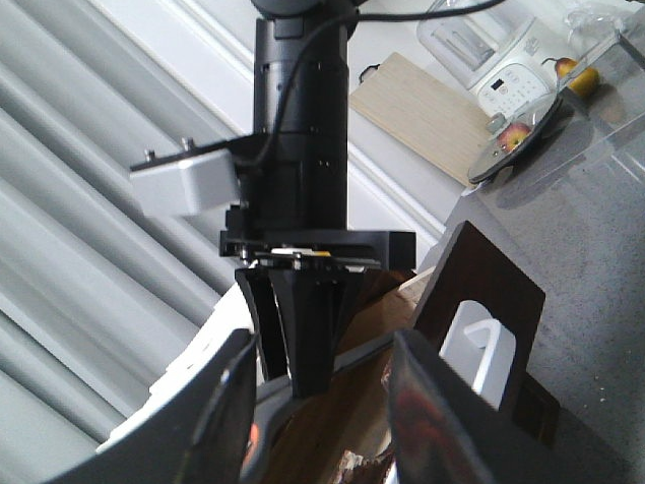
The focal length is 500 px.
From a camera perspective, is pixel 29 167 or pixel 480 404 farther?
pixel 29 167

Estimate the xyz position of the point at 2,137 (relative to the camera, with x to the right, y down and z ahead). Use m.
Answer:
(-0.546, -0.178, 0.857)

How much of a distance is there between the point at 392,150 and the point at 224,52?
0.478m

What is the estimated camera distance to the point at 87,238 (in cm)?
87.3

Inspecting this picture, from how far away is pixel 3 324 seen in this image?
2.417 feet

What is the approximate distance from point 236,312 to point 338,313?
133 mm

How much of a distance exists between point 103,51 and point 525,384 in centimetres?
103.1

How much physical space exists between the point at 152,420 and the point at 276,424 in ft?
0.618

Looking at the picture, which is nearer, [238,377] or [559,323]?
[238,377]

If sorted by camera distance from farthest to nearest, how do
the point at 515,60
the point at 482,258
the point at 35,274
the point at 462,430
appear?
the point at 515,60, the point at 35,274, the point at 482,258, the point at 462,430

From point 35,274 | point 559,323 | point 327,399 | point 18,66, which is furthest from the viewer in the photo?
point 18,66

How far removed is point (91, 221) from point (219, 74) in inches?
18.69

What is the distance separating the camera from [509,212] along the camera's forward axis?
87.4 centimetres

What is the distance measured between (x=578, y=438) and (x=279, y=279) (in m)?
0.294

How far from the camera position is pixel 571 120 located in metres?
0.957

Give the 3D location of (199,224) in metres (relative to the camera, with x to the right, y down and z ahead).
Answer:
(-0.242, -0.035, 0.984)

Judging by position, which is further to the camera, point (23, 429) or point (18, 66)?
point (18, 66)

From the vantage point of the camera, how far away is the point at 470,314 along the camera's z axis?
29.8 cm

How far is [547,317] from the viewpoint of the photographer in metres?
0.553

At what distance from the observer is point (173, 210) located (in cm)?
21.9

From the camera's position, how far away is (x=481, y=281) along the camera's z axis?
1.071ft

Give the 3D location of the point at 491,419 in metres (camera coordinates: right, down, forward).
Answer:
(0.024, 0.025, 0.073)

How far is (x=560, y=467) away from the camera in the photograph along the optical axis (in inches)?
2.50
